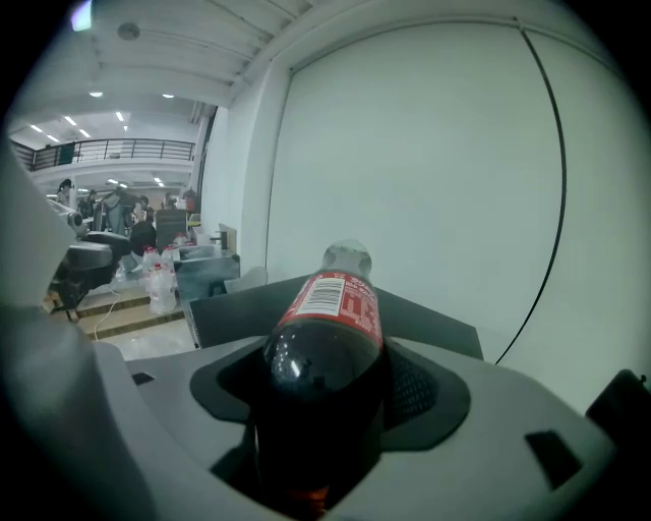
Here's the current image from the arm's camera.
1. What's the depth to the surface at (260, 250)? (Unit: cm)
131.9
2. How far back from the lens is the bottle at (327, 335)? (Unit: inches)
2.9
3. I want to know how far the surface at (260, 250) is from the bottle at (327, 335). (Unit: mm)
1387
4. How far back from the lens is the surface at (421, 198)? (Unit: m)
0.535
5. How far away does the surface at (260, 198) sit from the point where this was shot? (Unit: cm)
116.2
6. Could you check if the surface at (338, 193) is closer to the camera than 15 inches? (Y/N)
N
